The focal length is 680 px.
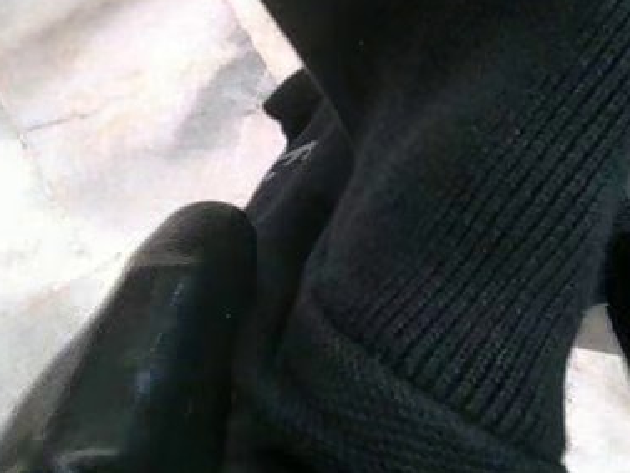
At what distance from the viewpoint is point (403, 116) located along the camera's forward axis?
9.4 cm

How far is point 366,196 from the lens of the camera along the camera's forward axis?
0.09m

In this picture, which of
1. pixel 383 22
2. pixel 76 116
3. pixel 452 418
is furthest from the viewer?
pixel 76 116

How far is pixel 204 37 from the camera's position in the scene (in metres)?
0.92

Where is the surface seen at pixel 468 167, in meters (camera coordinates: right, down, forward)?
(0.017, -0.008, 0.075)

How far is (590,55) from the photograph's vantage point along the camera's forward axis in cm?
7.2

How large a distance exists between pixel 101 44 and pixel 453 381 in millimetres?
900

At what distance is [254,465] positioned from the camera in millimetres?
85

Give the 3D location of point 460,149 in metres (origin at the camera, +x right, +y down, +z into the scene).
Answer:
(0.017, -0.010, 0.076)

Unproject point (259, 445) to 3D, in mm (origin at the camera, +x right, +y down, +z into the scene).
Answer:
(-6, 25, 85)

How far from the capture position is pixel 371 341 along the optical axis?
0.07 m

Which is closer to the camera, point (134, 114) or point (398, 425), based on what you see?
point (398, 425)

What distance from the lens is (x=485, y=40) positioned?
0.271ft

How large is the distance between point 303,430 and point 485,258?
2.8cm

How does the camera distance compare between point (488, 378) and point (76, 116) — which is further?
point (76, 116)

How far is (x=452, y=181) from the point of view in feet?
0.25

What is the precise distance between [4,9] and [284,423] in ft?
3.06

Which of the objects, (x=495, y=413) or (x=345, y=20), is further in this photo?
(x=345, y=20)

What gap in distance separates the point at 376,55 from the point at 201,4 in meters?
0.90

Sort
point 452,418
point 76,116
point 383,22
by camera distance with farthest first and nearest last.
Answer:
point 76,116, point 383,22, point 452,418

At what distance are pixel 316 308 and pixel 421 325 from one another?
15mm

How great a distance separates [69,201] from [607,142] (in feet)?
2.63

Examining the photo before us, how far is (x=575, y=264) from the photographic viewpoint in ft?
0.24
